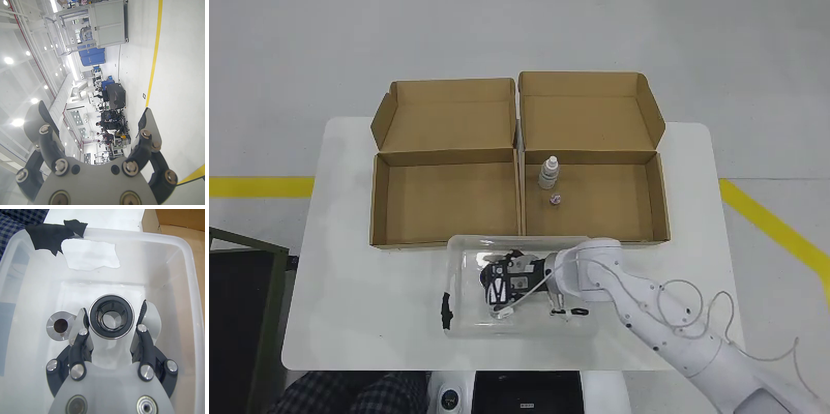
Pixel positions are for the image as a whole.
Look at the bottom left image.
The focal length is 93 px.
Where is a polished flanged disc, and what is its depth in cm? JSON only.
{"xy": [52, 331], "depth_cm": 11.6}
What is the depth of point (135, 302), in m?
0.181
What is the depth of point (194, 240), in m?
0.219
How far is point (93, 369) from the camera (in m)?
0.059
